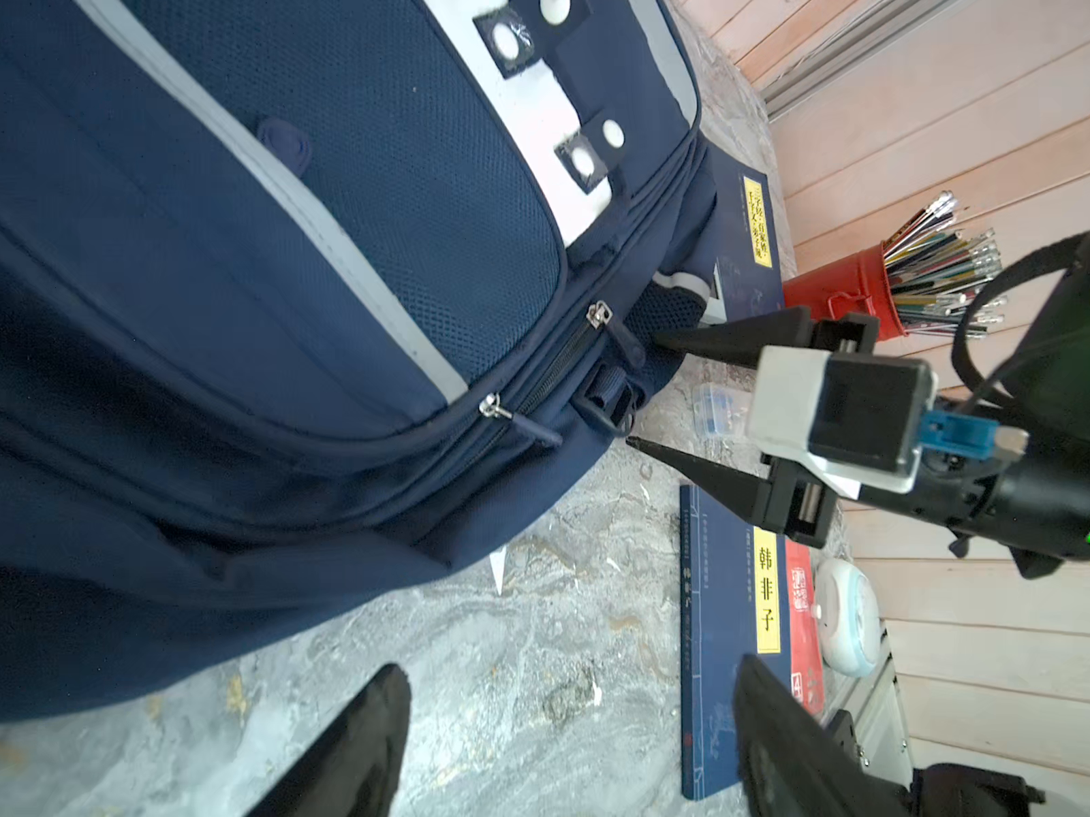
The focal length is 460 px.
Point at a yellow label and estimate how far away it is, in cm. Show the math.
Location: (756, 214)
Edges: (751, 179), (763, 265)
Span in pixels = √((763 - 751)² + (265 - 179)²) = 87 px
True span ≈ 9.3 cm
Distance = focal length · true span / span in pixels = 460 · 9.3 / 87 = 49.2 cm
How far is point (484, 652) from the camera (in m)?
0.206
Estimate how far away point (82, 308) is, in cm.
9.0
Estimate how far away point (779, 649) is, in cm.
38.5
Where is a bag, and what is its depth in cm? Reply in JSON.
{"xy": [311, 245], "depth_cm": 12.3}
